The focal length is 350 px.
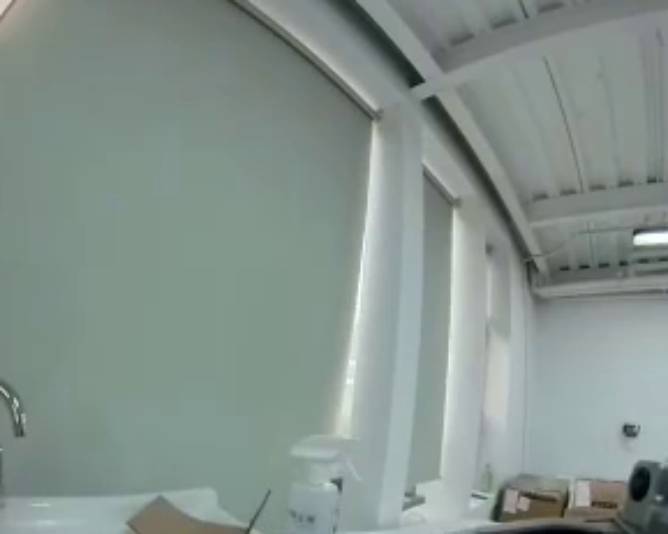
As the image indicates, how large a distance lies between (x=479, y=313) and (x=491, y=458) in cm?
130.6

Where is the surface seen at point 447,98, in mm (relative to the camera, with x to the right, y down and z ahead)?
(650, -983, 2000)

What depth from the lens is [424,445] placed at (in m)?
1.82

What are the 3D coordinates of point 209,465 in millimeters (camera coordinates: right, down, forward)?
(-358, 564, 841)

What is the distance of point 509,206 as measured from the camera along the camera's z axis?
9.524 ft

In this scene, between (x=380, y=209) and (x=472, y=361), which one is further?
(x=472, y=361)

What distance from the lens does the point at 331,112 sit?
165.8 centimetres

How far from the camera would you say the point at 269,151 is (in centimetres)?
128.1

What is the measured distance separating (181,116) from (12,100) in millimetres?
478

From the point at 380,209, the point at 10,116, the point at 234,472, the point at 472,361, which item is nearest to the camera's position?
the point at 10,116

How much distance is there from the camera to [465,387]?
217.3cm

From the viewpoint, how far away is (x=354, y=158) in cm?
172.8

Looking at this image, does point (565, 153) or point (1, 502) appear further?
point (565, 153)

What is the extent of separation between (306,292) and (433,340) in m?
1.09

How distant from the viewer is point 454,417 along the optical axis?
2.10 meters

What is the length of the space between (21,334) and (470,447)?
2413 millimetres

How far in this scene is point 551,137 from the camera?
7.863 ft

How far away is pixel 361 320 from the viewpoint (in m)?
1.54

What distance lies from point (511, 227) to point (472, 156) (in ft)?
3.54

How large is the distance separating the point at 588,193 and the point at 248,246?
3.07m

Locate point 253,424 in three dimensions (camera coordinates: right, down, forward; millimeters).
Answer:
(-253, 492, 996)

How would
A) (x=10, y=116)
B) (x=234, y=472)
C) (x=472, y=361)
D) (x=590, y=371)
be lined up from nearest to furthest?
(x=10, y=116) → (x=234, y=472) → (x=472, y=361) → (x=590, y=371)

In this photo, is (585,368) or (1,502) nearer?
(1,502)
